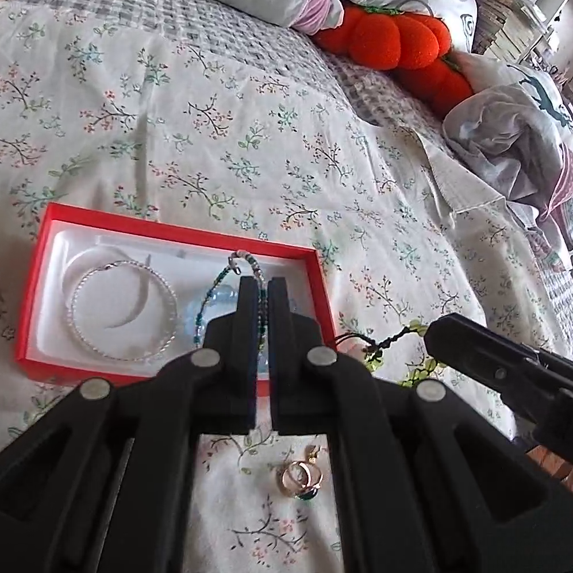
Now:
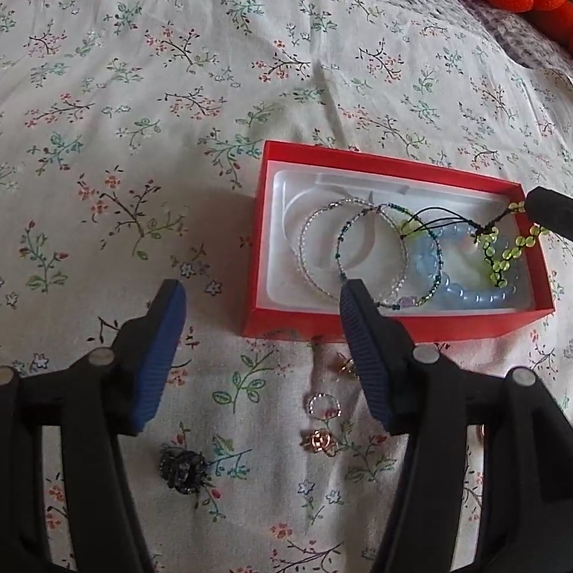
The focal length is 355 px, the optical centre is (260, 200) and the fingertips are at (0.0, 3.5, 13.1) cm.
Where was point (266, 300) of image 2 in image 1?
[34, 351]
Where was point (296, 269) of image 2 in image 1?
[68, 324]
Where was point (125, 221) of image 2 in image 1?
out of view
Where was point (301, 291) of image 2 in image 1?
[71, 344]
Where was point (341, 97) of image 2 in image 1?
[155, 154]
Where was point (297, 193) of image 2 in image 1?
[79, 252]
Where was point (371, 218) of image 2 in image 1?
[145, 280]
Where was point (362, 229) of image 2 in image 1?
[136, 289]
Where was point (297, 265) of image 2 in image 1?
[69, 321]
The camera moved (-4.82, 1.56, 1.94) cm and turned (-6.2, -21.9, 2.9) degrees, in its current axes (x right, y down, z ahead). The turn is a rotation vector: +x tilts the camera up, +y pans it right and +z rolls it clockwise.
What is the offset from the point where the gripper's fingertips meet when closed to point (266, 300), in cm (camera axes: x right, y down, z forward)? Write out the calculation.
In image 1: (34, 351)
Lens distortion: too large to triangulate
Depth by eye ≈ 15.0 cm
Right of the camera ≈ 0.3 cm
Down from the camera ≈ 4.4 cm
From the fingertips = (right, down, depth) − fingertips = (0.3, 4.4, 15.0) − (0.0, 3.5, 13.1) = (0.3, 0.9, 1.9) cm
If I closed now, would that point be between the fingertips? no
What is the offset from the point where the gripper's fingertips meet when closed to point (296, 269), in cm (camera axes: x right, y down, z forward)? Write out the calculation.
In image 1: (68, 324)
Lens distortion: too large to triangulate
Depth by eye ≈ 16.9 cm
Right of the camera = (x − centre x) × depth ÷ focal length = (296 − 260) × 16.9 ÷ 355 = 1.7 cm
Down from the camera = (y − centre y) × depth ÷ focal length = (269 − 200) × 16.9 ÷ 355 = 3.3 cm
From the fingertips = (right, down, depth) − fingertips = (1.7, 3.3, 16.9) − (0.0, 3.5, 13.1) = (1.7, -0.2, 3.8) cm
If I closed now, would that point be between the fingertips? no
